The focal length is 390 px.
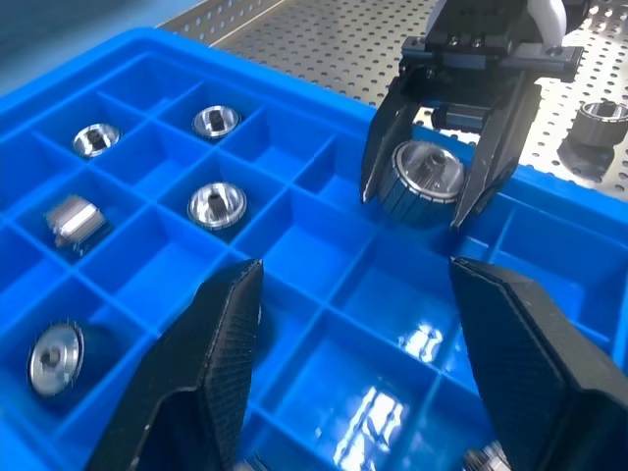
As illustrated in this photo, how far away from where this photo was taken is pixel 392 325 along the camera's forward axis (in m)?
0.201

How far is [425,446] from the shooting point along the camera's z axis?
16.6cm

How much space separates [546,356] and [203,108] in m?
0.283

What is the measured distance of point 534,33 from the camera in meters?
0.171

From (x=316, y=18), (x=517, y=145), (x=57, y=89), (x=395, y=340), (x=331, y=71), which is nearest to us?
(x=517, y=145)

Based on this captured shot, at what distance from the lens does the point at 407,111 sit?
0.196 m

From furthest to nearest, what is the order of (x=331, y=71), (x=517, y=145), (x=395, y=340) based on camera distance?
(x=331, y=71), (x=395, y=340), (x=517, y=145)

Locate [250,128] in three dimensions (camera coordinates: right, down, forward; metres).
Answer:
(-0.041, -0.074, 0.258)

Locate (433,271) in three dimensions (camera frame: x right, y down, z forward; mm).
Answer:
(62, 17, 199)

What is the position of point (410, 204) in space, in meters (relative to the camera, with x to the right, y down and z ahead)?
(0.044, -0.015, 0.173)

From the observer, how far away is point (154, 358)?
66mm

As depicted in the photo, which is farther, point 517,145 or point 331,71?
point 331,71

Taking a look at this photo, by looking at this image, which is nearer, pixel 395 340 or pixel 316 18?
pixel 395 340

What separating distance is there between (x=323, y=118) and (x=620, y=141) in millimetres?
241

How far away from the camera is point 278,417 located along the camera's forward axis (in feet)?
0.576

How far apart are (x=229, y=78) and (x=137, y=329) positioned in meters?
0.176

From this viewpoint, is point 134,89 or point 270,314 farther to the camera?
point 134,89

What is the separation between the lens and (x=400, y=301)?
0.209 meters

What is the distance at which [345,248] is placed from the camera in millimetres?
229

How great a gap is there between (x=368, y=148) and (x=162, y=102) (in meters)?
0.194

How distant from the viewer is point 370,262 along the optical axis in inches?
8.59

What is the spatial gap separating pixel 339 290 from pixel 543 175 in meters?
0.121

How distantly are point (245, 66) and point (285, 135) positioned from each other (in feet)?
0.175
